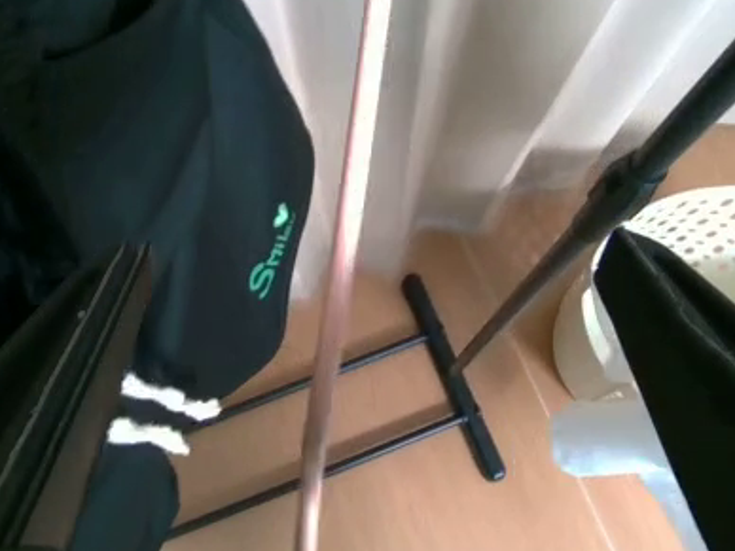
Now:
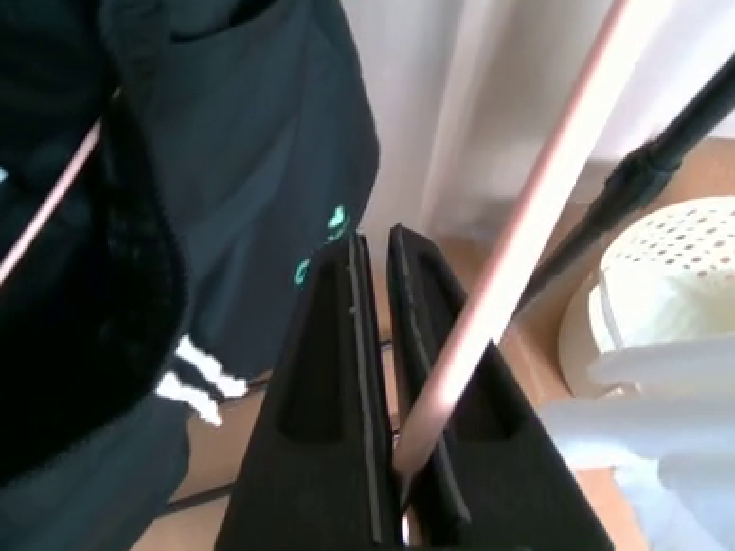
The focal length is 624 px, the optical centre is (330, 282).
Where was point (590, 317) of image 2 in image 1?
[584, 318]
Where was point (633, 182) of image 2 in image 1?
[617, 194]
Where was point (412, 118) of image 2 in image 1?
[385, 121]
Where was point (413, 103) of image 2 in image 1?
[386, 105]
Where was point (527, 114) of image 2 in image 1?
[507, 110]
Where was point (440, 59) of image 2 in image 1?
[410, 58]
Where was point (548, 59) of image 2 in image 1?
[525, 53]
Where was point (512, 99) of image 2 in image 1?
[490, 95]
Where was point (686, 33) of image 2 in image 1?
[668, 19]
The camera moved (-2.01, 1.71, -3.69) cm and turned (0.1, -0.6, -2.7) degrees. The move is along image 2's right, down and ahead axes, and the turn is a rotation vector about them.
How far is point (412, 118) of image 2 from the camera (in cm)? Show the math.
Match in image 1: (385, 121)
Lens distortion: small
With the camera's turn undone = (385, 121) rotated by (-0.1, 0.6, 2.7) degrees = (399, 125)
Shift in x = 399 - 412 = -13 px
Pixels from centre = 399 - 330 = 69 px
Depth = (focal length * move right - pixels from centre * move ahead) / shift = (624 * (-2.01) - 69 * (-3.69)) / (-13) = (-1254.24 - (-254.61)) / (-13) = -999.63 / (-13) = 76.9 cm
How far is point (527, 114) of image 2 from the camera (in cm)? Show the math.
Match in image 1: (507, 110)
Lens distortion: small
With the camera's turn undone = (507, 110) rotated by (-0.1, 0.6, 2.7) degrees = (522, 119)
Shift in x = 522 - 527 = -5 px, too small to triangulate
Estimated depth ≈ 91.0 cm
